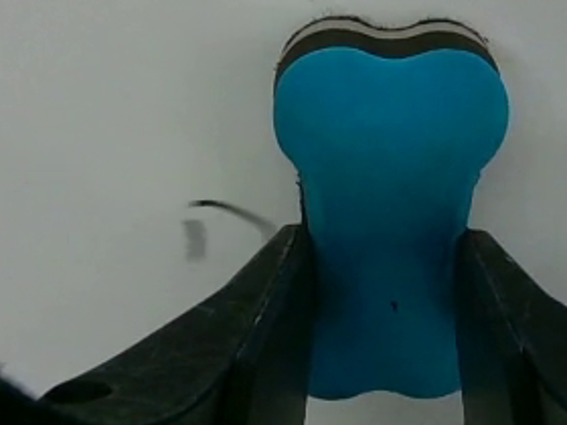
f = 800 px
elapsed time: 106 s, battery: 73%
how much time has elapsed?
106 s
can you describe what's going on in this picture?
a dark gripper has its two fingers on either side of a blue, bone-shaped object that looks like an eraser. behind it is a plain pale surface, probably a whiteboard, with a dark curved mark and a faint grey smudge to the left.
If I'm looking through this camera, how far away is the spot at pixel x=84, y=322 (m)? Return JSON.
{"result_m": 0.184}
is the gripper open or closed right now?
it looks closed around something, with a finger on each side of it.
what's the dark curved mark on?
it's on the pale, whiteboard-like surface, to the left of the blue object.
